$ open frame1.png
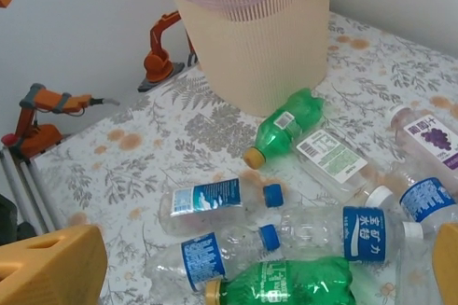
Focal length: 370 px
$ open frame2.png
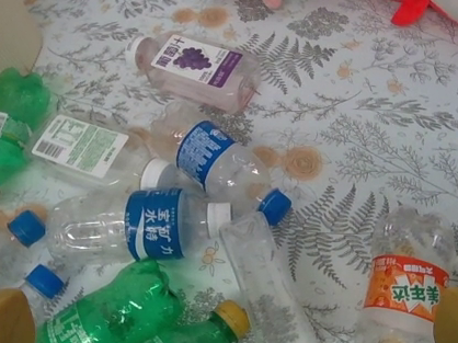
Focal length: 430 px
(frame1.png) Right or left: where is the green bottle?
right
